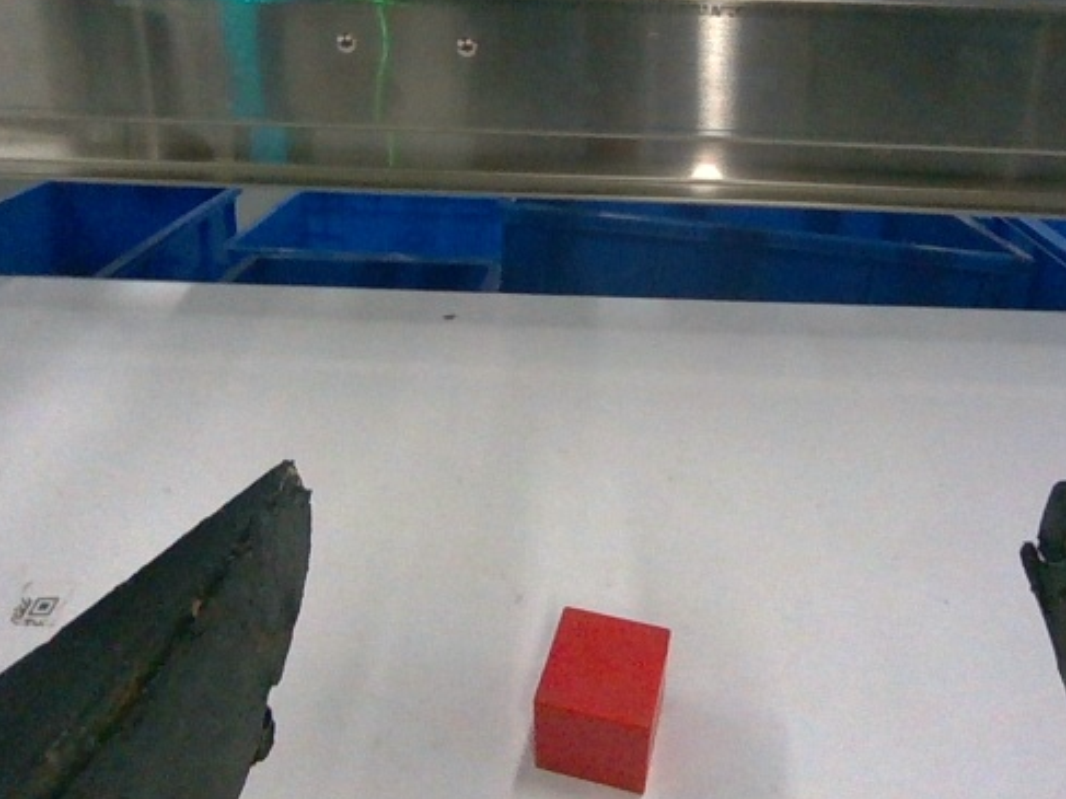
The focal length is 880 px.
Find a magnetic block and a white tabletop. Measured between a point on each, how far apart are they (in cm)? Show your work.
Magnetic block: at (603, 699), depth ≈ 24.8 cm
White tabletop: at (795, 419), depth ≈ 42.3 cm
Offset across the image ≈ 11.1 cm
Depth offset = 42.3 - 24.8 = 17.5 cm
Distance = √(offset across the image² + depth offset²) = √(11.1² + 17.5²) = 20.7 cm
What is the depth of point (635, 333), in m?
0.481
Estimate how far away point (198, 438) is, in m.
0.399
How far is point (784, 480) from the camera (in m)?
0.385
